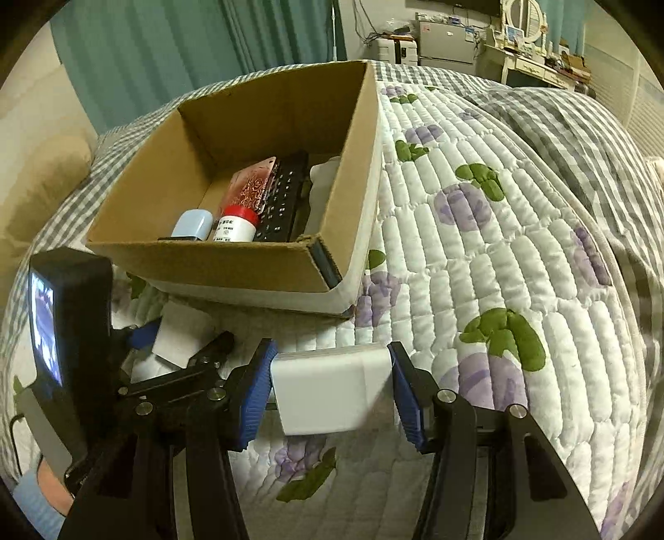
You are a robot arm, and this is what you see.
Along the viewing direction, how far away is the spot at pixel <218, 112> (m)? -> 0.215 m.
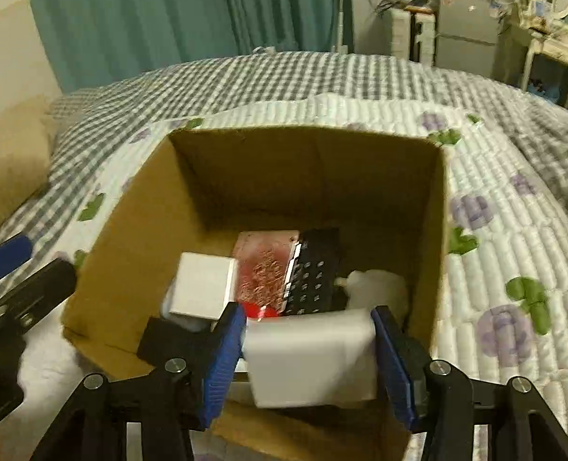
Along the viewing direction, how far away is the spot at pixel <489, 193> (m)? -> 0.231 m.
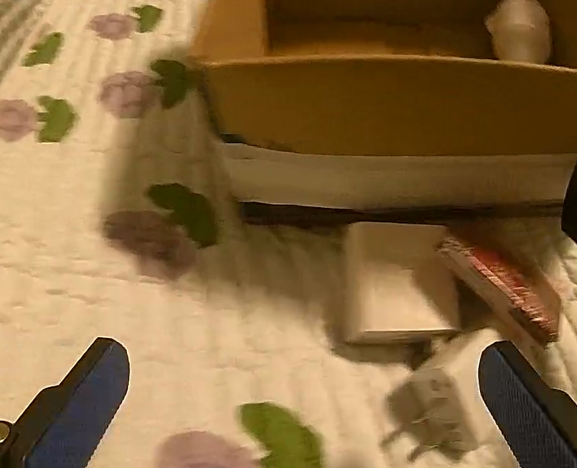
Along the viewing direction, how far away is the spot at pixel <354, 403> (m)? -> 0.163 m.
